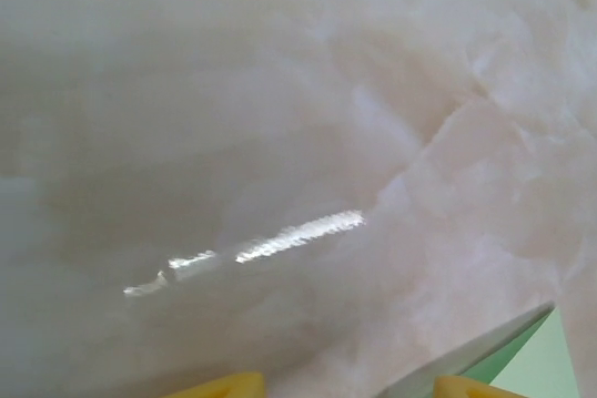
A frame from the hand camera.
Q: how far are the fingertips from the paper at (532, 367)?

Approx. 0.080 metres

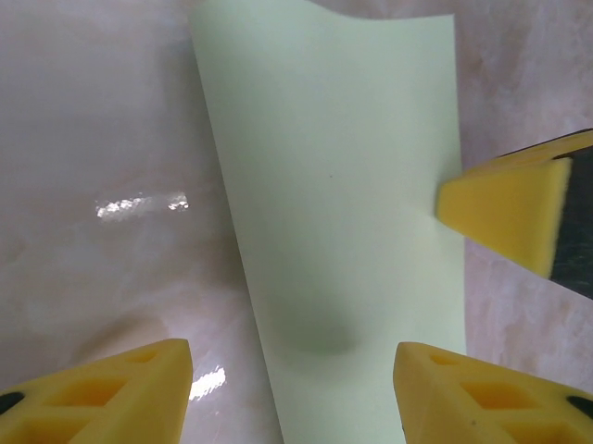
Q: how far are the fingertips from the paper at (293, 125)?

Approx. 0.078 metres

